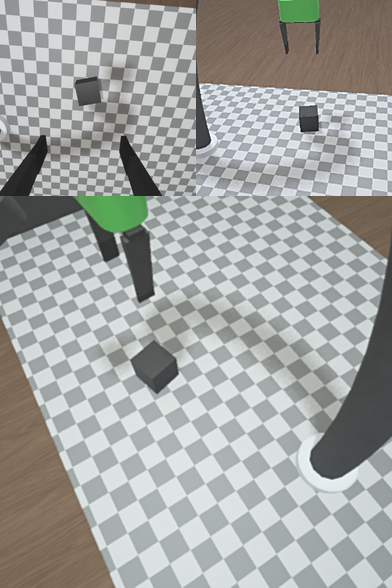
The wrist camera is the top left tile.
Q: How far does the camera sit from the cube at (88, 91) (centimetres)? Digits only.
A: 29.9
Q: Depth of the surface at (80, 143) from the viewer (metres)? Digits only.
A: 0.412
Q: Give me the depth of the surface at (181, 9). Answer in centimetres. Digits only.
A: 31.0
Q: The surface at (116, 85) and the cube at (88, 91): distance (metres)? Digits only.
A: 0.095
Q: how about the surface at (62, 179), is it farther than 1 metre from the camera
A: no
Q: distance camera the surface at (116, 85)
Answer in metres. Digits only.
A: 0.356
